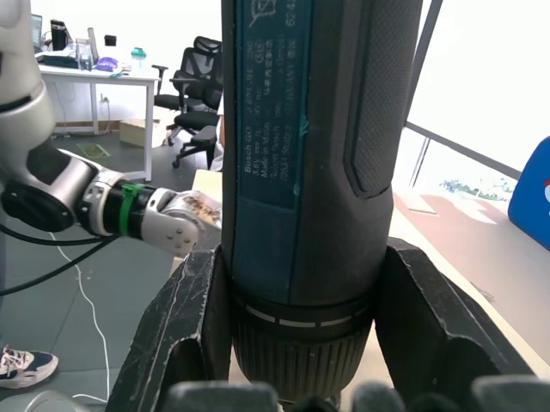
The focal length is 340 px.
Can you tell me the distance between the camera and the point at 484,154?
42.39 inches

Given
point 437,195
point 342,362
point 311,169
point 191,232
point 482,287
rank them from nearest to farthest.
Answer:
point 311,169 → point 342,362 → point 191,232 → point 482,287 → point 437,195

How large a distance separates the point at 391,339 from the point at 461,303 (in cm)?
2.0

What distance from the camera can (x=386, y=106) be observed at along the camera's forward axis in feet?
0.20

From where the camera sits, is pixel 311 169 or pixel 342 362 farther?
pixel 342 362

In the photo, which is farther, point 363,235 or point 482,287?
point 482,287

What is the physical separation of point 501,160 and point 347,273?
3.869ft

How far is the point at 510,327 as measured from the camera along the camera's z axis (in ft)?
1.23

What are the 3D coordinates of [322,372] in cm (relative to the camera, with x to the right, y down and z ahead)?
(1.1, 4.1, 8.0)

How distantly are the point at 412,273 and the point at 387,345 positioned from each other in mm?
22

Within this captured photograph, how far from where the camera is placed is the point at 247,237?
69 mm

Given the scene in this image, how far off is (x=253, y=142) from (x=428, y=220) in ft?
2.12

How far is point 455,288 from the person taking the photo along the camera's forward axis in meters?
0.07

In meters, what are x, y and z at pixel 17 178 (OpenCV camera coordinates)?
(-0.226, -0.021, 0.292)

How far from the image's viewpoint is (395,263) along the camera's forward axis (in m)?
0.08

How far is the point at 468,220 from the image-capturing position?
667mm

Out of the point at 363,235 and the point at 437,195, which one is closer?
the point at 363,235

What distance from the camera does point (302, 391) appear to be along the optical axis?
0.08 metres

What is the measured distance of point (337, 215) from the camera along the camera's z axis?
0.208 ft

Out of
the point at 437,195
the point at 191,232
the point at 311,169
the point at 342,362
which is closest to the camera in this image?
the point at 311,169

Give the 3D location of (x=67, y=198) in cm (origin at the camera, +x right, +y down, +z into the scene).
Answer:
(-19.3, -0.3, 31.1)

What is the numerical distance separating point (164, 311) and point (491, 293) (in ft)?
1.60
